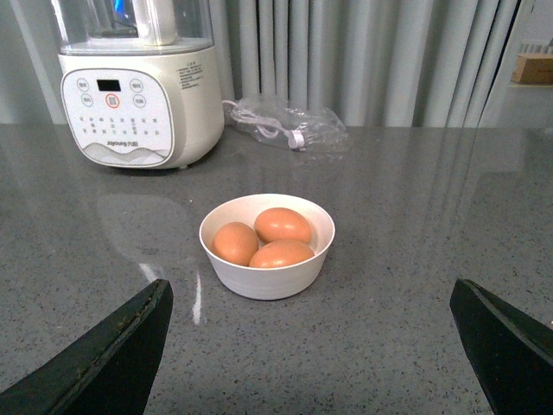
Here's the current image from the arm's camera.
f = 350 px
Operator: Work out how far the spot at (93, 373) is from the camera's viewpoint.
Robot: roughly 6.6 centimeters
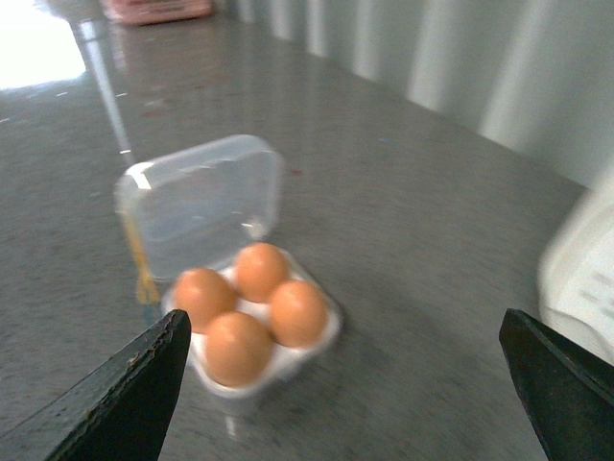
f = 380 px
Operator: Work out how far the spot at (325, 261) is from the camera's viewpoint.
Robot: roughly 35.1 centimeters
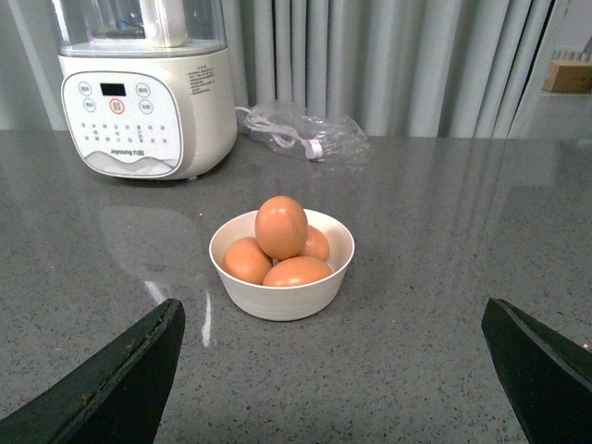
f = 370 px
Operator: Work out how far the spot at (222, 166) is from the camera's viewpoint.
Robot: roughly 58.7 centimeters
